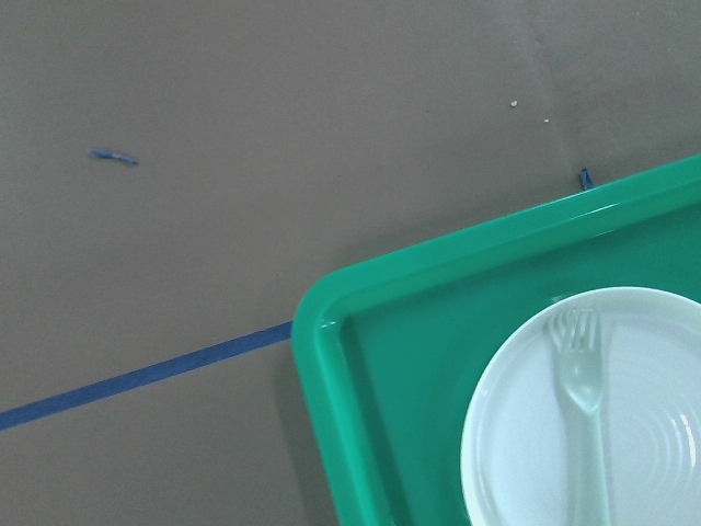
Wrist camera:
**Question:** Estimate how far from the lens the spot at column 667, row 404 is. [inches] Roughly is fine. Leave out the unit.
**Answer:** 11

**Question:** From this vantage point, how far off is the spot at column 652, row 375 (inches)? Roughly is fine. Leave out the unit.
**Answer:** 12

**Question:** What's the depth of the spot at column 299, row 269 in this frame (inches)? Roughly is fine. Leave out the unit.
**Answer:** 12

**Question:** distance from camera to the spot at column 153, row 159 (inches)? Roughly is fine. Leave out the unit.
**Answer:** 13

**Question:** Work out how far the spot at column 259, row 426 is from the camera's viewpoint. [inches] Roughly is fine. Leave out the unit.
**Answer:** 12

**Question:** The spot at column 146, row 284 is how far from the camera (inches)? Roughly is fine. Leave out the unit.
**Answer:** 12

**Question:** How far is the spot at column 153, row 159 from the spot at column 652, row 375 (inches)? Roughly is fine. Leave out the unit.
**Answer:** 13

